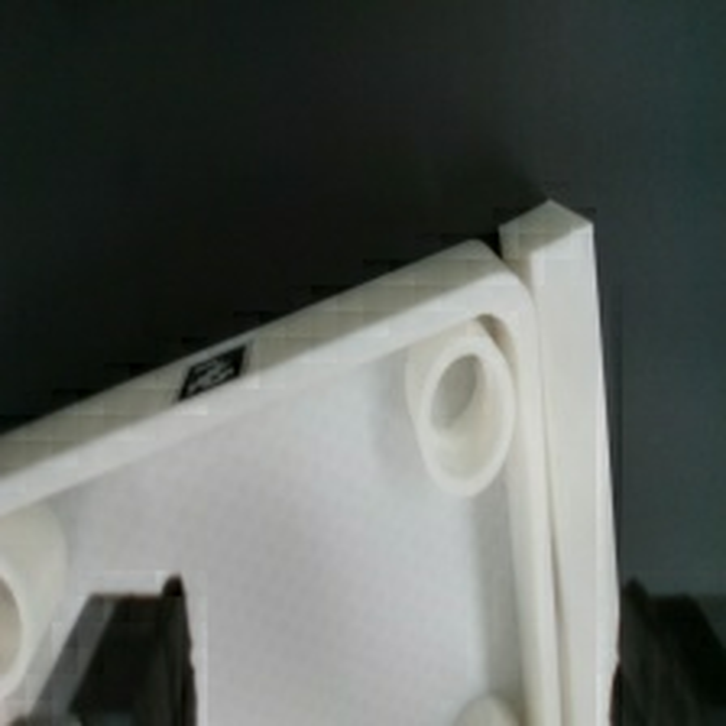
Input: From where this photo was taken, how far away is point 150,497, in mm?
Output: Roughly 192 millimeters.
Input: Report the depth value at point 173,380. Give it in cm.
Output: I'd estimate 17.6 centimeters.
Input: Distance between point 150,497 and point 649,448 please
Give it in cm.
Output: Approximately 20.2 centimeters.
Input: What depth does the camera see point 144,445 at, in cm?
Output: That's 16.3 centimeters.
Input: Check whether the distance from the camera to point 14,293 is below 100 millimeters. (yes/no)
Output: No.
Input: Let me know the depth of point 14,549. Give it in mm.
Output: 170 millimeters or so.
